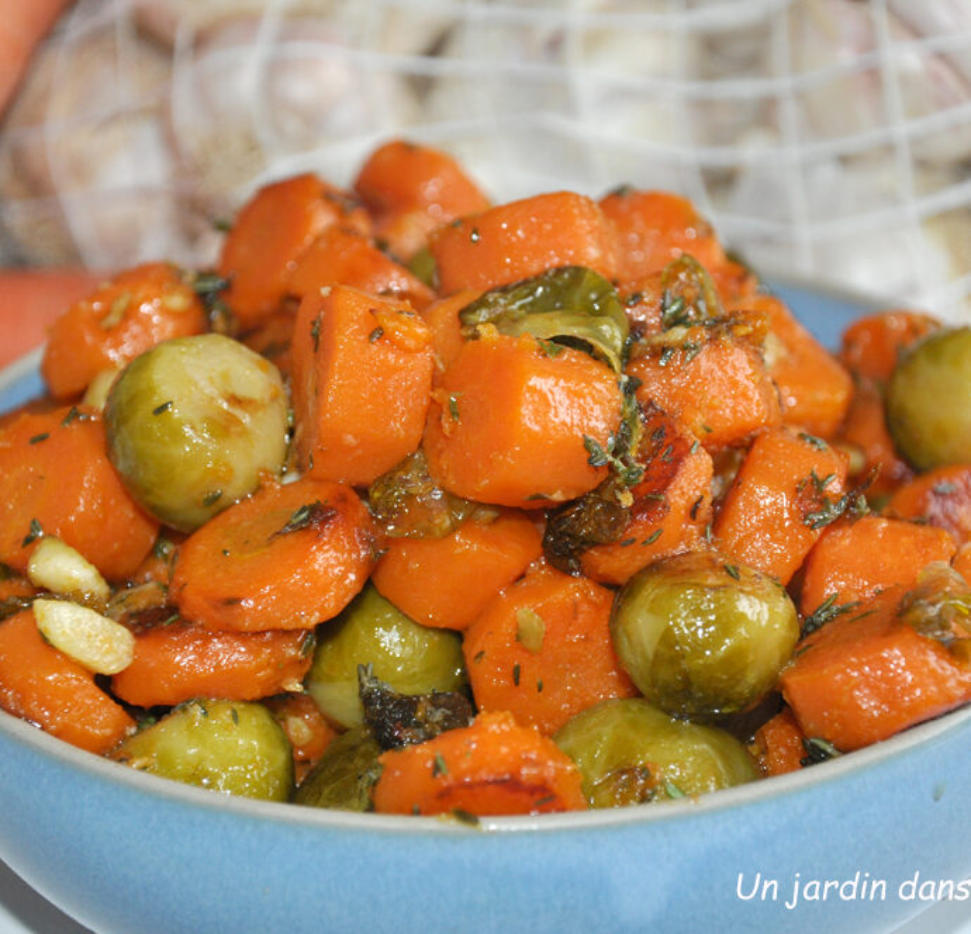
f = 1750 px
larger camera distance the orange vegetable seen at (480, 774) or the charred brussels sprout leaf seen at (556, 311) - the charred brussels sprout leaf
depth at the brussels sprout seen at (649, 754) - 241 millimeters
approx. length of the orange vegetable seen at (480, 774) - 25 millimeters
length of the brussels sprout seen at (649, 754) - 28 millimeters
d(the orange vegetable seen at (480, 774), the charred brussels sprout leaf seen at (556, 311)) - 74 millimeters
